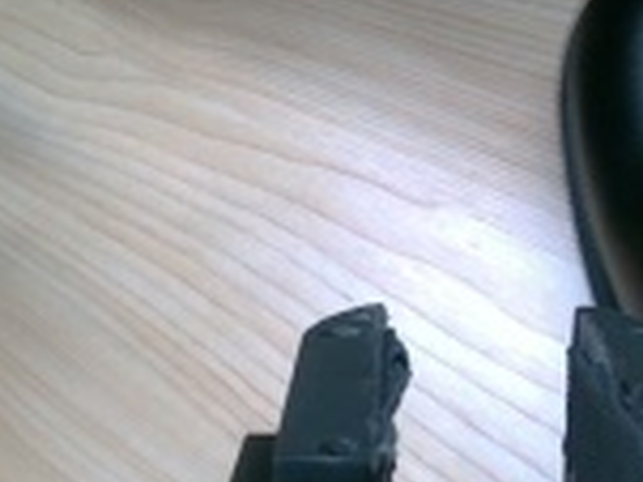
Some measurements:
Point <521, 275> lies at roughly 9 inches from the camera.
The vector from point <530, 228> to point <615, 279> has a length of 2 inches.
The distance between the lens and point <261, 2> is 13 inches.
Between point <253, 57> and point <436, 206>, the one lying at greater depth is point <253, 57>.
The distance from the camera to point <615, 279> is 7 inches.
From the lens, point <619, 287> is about 7 inches away.
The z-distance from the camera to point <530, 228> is 9 inches.
